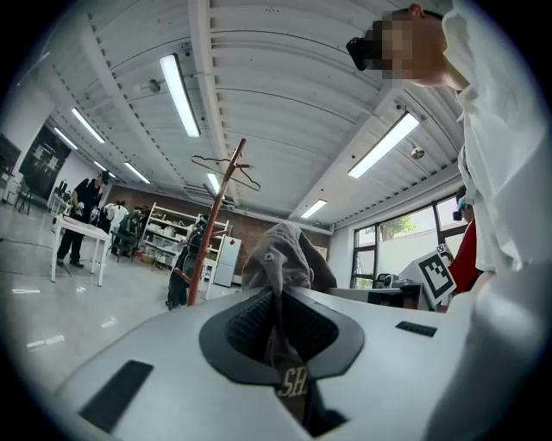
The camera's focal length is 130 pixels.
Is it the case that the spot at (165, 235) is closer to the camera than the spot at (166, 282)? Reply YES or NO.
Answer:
NO.
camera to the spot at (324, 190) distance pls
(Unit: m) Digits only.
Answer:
3.03
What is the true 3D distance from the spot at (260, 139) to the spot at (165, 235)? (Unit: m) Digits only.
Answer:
4.16
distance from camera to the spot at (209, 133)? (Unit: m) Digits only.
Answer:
1.91
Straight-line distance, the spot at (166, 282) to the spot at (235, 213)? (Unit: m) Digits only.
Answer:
3.04
